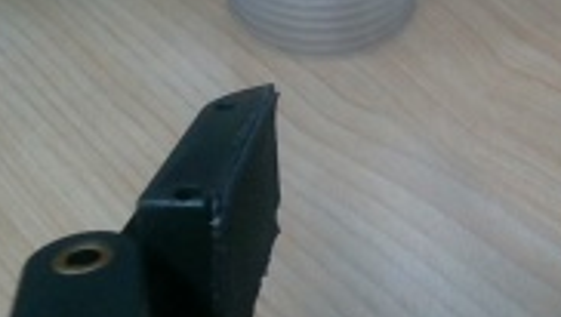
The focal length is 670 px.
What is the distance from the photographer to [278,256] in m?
0.186

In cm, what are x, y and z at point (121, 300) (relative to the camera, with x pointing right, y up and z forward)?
(-1.4, -1.3, 6.5)

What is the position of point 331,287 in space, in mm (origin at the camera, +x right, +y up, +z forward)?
(14, -34, 179)

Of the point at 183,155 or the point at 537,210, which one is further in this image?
the point at 537,210

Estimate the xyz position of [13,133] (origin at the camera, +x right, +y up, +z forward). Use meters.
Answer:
(-0.081, 0.008, 0.218)

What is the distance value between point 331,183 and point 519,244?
0.185 ft

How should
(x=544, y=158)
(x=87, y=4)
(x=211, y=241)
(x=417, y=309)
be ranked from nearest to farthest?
(x=211, y=241) < (x=417, y=309) < (x=544, y=158) < (x=87, y=4)

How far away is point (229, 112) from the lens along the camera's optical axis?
0.312 ft

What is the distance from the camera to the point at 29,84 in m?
0.230

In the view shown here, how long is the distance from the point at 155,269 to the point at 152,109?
5.92 inches

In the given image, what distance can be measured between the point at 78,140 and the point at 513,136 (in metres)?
0.135

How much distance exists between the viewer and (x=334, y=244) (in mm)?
186

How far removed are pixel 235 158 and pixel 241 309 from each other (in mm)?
18

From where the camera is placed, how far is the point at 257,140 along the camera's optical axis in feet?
0.294

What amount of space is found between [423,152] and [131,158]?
0.089 metres

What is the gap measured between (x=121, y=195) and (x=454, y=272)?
0.317ft

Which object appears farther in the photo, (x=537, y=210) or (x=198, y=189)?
(x=537, y=210)

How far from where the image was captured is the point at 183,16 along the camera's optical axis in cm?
24.7

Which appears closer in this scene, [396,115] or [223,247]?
[223,247]

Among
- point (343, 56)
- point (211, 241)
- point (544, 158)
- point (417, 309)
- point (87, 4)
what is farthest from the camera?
point (87, 4)

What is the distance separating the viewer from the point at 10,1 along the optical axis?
25.7 cm

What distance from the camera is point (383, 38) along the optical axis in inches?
8.85

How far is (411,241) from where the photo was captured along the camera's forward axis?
185 mm
